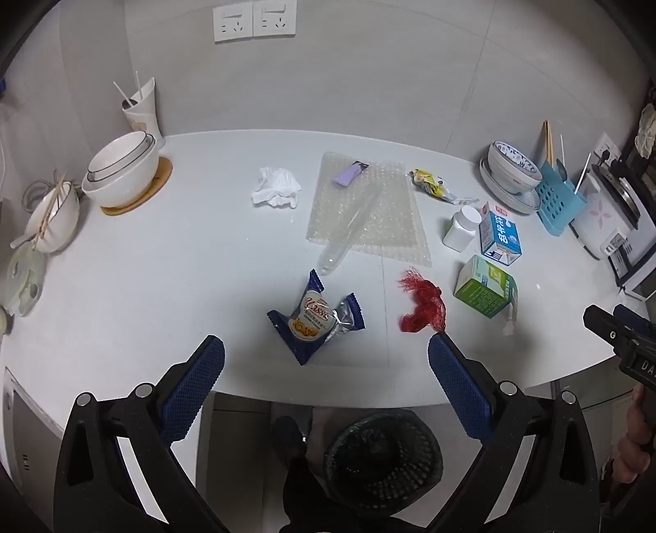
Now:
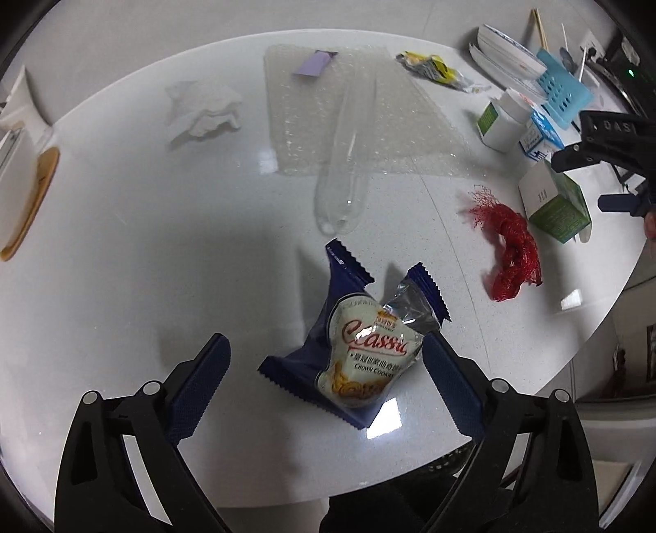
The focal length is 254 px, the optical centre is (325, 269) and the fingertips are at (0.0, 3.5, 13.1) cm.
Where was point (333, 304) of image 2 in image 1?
[305, 292]
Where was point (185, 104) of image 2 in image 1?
[268, 183]
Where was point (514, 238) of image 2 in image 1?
[423, 298]
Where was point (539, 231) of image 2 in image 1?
[463, 305]
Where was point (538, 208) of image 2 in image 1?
[460, 287]
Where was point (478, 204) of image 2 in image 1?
[408, 277]
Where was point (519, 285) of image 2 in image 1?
[421, 327]
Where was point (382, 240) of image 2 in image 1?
[343, 283]
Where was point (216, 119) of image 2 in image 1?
[283, 198]
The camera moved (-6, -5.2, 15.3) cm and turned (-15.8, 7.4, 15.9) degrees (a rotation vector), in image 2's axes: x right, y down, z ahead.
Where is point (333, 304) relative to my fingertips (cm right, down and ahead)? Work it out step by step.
Match in image 1: (305, 292)
Lens distortion: small
Corrected for the turn = (305, 292) rotated by (15.8, -7.4, -15.9) degrees = (269, 231)
Disparity in y = 231 - 304 = -73 px
Pixels from centre = 231 - 269 = -38 px
Depth = (focal length × move down - pixels from centre × move ahead) / disparity = (254 × (-5.2) - (-38) × 15.3) / (-73) = (-1320.8 - (-581.4)) / (-73) = -739.4 / (-73) = 10.1 cm
Right of the camera = (x - centre x) × depth / focal length = (333 - 325) × 10.1 / 254 = 0.3 cm
Down from the camera = (y - centre y) × depth / focal length = (304 - 269) × 10.1 / 254 = 1.4 cm
From the fingertips = (right, down, depth) - fingertips = (0.3, 1.4, 10.1) - (0.0, 3.5, 13.1) = (0.3, -2.1, -3.0) cm
Is that point where the fingertips would close? no
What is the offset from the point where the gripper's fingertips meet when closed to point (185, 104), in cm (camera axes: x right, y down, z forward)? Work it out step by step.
Match in image 1: (268, 183)
Lens distortion: too large to triangulate
Depth ≈ 16.1 cm
Right of the camera ≈ -12.2 cm
Down from the camera ≈ -14.4 cm
From the fingertips = (right, down, depth) - fingertips = (-12.2, -14.4, 16.1) - (0.0, 3.5, 13.1) = (-12.2, -17.9, 3.0) cm
Is that point where the fingertips would close? no
